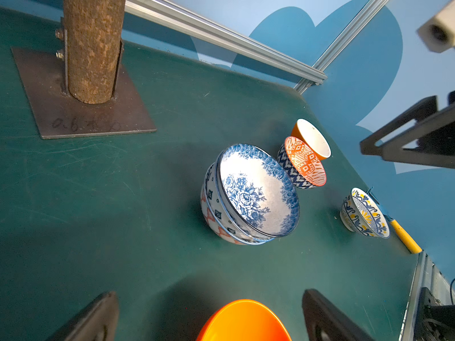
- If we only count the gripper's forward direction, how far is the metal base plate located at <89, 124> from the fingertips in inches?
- 7.2 inches
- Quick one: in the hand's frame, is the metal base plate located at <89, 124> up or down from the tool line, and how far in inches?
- 1.6 inches up
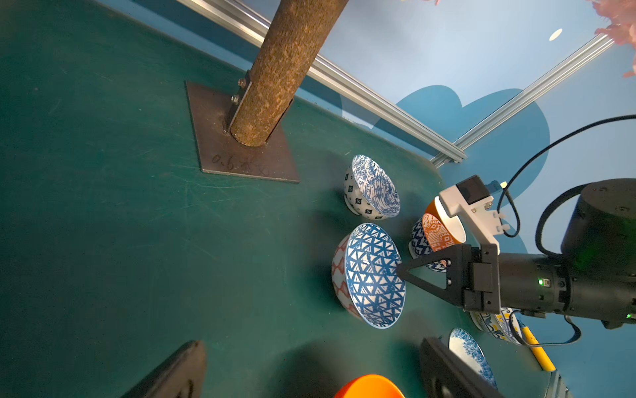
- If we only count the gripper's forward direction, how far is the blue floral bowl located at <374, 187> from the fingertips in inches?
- 12.9 inches
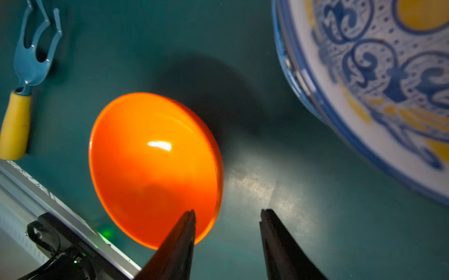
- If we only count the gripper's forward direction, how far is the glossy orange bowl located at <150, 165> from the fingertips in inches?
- 2.3 inches
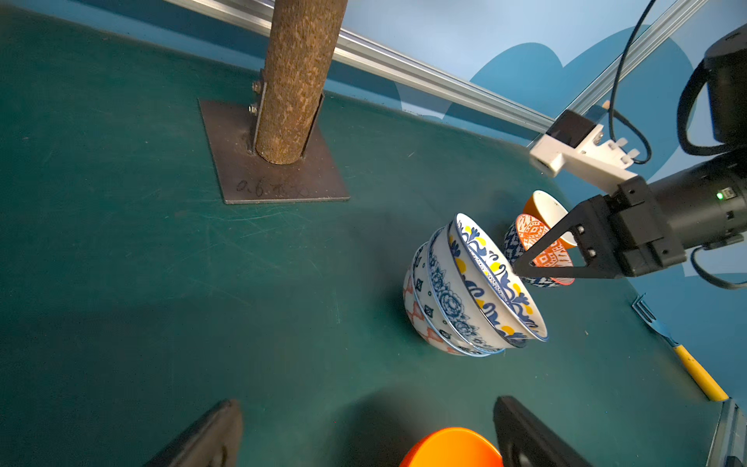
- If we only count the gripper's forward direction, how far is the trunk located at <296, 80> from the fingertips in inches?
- 7.9 inches
